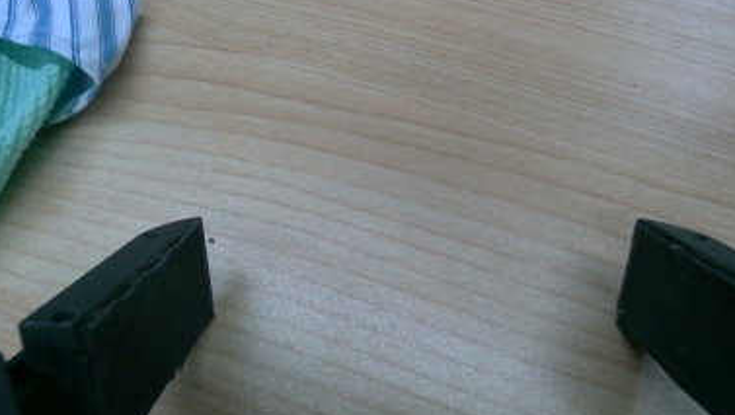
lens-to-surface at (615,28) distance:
13 centimeters.
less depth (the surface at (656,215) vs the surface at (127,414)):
The surface at (127,414).
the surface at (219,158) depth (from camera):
11 centimeters.
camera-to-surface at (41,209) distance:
11 centimeters.
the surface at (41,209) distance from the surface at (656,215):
15 centimeters.
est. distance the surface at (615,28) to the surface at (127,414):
16 centimeters.
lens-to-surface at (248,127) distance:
12 centimeters.
